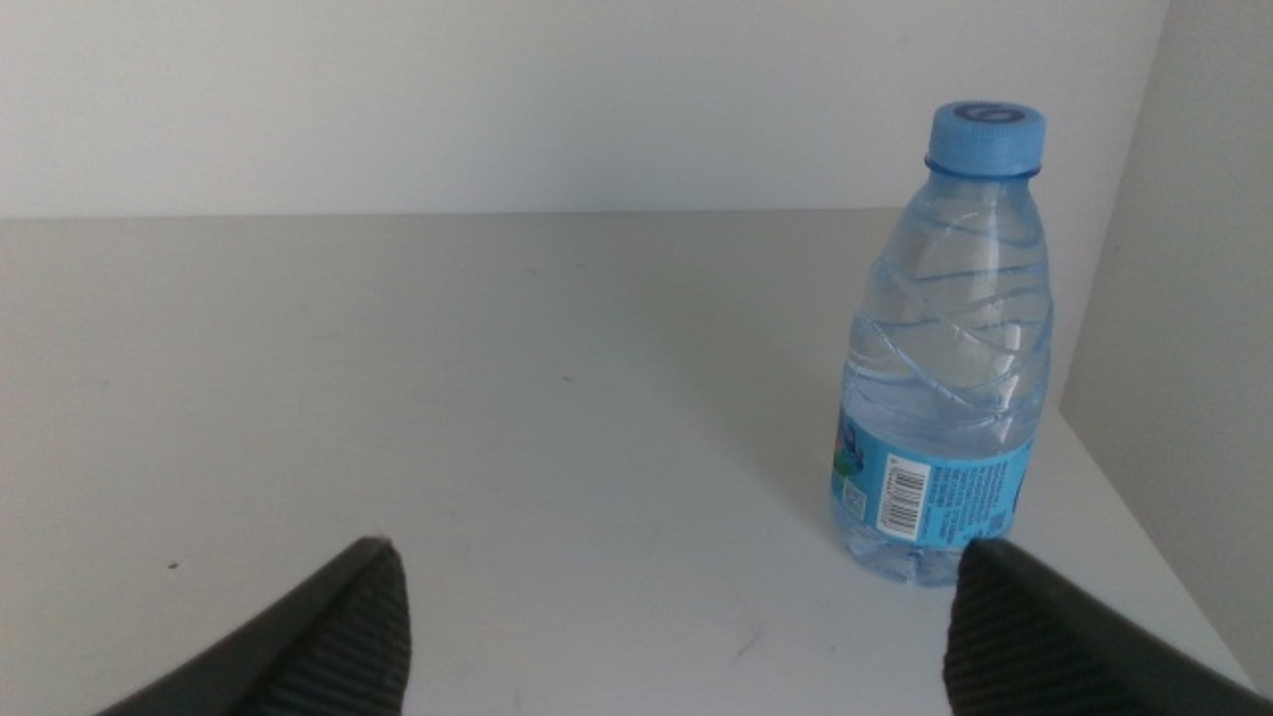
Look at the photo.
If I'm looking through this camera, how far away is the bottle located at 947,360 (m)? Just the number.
0.272
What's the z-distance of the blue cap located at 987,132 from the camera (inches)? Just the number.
9.7
